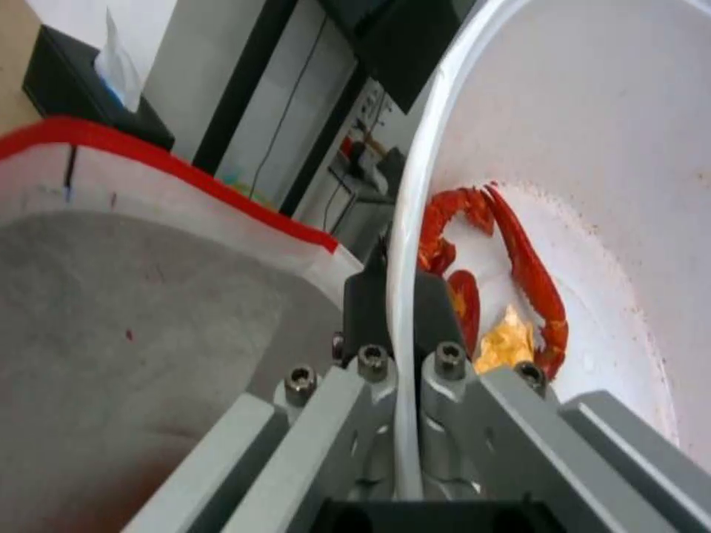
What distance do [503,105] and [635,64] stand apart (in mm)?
64

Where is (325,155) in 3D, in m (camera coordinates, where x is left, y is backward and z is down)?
(0.113, -1.333, -0.306)

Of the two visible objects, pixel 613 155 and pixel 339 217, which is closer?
pixel 613 155

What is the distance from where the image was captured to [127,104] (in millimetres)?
590

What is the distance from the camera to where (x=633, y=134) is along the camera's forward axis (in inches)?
7.40

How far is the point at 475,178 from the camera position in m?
0.19

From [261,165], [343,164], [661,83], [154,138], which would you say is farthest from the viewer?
[343,164]

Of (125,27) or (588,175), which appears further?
(125,27)

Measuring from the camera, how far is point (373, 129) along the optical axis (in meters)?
2.04

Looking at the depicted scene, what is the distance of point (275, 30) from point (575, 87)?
728 mm

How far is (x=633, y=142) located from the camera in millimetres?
190

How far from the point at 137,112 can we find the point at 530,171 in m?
0.65

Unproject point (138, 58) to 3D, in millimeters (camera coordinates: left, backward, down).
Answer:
(440, -723, -314)

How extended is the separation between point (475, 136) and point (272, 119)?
95.5 cm

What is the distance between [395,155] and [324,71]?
1.22 meters

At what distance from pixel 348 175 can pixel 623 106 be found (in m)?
1.61

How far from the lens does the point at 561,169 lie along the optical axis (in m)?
0.20

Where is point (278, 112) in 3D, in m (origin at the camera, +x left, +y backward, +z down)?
(0.224, -1.044, -0.332)

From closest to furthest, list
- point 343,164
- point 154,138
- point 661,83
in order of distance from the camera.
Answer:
1. point 661,83
2. point 154,138
3. point 343,164

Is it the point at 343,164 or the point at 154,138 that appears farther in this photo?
the point at 343,164

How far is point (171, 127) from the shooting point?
83.0cm

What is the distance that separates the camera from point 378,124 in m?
2.05

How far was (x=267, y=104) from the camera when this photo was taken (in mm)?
988
